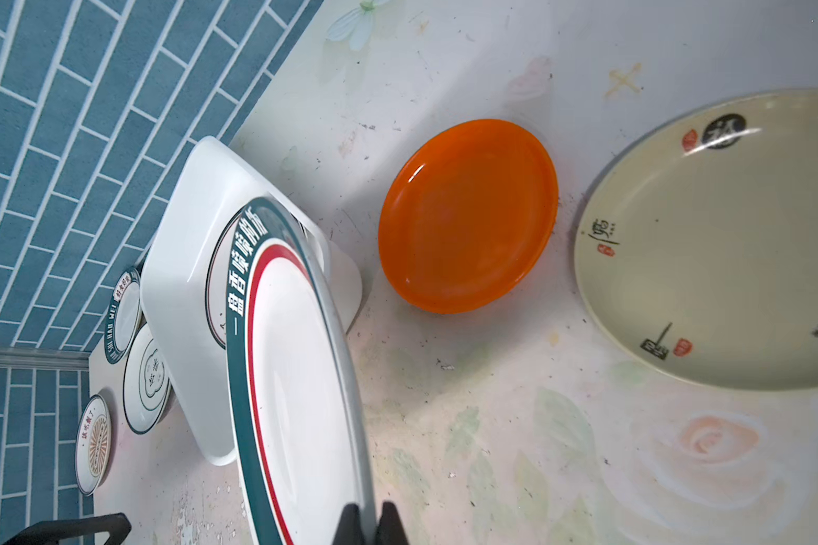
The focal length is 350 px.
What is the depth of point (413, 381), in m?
0.314
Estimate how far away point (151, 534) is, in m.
0.552
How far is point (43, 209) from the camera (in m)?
0.574
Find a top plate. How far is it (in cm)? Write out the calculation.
Position in the image: (718, 240)
Endpoints: (716, 105), (716, 386)
Apparent span = 386 - 105 = 281 px
Actual span: about 15.1 cm
Distance = focal length * actual span / apparent span = 350 * 15.1 / 281 = 18.8 cm
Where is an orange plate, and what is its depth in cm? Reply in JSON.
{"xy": [470, 203], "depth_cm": 30.0}
